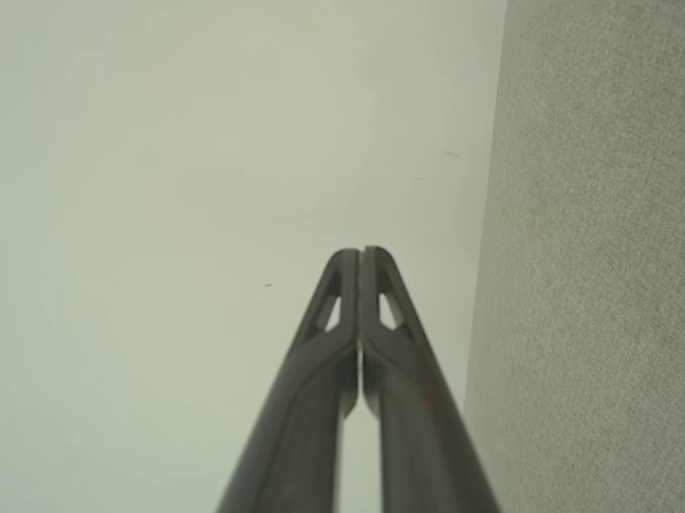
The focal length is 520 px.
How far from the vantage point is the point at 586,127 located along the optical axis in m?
0.25

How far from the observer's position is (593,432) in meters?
0.25

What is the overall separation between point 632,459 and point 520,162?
20.4 centimetres

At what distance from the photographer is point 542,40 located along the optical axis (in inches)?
12.28

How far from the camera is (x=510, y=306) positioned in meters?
0.37

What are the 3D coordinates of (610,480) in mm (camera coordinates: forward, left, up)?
(238, -128, -108)

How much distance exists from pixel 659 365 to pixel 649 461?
0.04 meters

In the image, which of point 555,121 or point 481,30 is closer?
point 555,121

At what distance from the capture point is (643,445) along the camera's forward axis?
8.41 inches

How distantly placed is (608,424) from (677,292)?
0.08 metres

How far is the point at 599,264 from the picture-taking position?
9.56 inches

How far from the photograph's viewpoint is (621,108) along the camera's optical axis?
0.22 metres

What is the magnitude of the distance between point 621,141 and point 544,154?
86 millimetres

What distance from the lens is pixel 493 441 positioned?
1.336 feet

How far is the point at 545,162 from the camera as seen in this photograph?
305 millimetres

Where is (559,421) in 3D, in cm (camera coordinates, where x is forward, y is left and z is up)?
(28.8, -12.3, -9.5)

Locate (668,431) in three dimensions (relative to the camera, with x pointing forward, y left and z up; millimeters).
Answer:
(198, -131, -71)

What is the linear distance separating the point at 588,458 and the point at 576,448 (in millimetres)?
11

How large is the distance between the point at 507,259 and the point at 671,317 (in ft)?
0.61

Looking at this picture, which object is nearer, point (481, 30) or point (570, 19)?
point (570, 19)
